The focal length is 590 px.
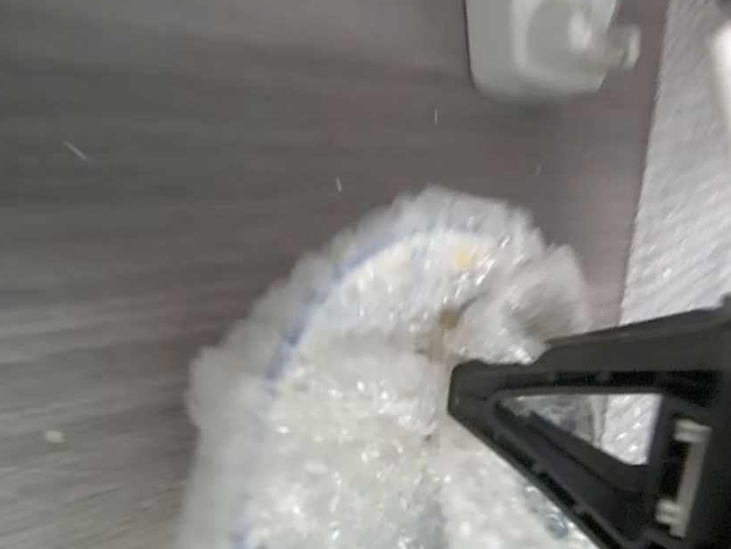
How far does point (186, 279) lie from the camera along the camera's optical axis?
169 mm

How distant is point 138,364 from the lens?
165 millimetres

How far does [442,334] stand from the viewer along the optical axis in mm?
167

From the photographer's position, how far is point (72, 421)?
159 millimetres

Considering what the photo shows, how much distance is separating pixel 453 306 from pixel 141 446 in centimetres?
8.6

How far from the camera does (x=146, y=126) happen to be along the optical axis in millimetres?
164

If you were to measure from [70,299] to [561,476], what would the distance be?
0.404ft

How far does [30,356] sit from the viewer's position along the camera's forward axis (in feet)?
0.506

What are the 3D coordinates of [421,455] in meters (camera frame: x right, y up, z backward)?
(0.017, -0.048, -0.168)

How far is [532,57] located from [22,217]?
14.9 cm

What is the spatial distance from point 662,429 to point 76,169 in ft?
0.479

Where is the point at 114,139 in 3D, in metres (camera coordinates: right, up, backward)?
(-0.057, 0.030, -0.160)

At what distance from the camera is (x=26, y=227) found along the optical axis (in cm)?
15.3

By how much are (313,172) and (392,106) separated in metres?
0.036

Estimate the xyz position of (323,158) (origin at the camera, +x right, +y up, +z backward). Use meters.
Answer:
(-0.011, 0.033, -0.187)

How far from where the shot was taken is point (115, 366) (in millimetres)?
163

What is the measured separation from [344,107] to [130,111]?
5.8 centimetres

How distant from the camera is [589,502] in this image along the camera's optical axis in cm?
13.4
